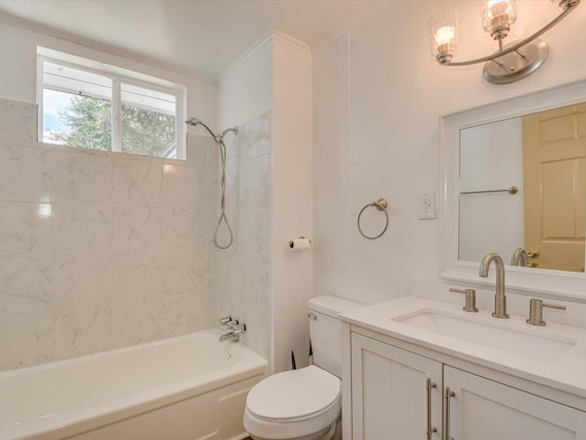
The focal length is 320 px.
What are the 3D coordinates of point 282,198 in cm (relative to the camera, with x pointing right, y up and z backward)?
(-7, 14, -203)

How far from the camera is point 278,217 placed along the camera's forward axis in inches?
79.0

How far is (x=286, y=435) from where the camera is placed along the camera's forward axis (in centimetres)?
134

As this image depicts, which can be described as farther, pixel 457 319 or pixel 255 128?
pixel 255 128

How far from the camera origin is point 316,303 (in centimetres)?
186

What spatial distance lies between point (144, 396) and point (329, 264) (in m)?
1.24

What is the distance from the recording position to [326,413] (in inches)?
56.5

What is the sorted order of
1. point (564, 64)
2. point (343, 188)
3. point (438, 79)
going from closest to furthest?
1. point (564, 64)
2. point (438, 79)
3. point (343, 188)

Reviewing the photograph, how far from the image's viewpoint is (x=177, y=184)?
96.4 inches

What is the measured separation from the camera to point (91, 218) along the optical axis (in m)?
2.11

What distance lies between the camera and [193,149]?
2.53 m

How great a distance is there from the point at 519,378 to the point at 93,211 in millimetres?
2363

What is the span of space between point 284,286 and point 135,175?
134 cm

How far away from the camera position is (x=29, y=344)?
191cm

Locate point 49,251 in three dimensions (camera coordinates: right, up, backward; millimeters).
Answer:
(-1540, -199, -1966)

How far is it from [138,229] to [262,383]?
1.40 metres

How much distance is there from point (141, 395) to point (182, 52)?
2.16m

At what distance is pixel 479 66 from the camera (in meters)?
1.36

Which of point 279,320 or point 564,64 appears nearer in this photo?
point 564,64

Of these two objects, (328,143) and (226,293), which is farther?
(226,293)

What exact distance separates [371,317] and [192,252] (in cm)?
171

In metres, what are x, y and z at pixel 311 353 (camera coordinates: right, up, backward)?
(0.11, -0.85, -2.02)

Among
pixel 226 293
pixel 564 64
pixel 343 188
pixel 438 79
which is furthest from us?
pixel 226 293
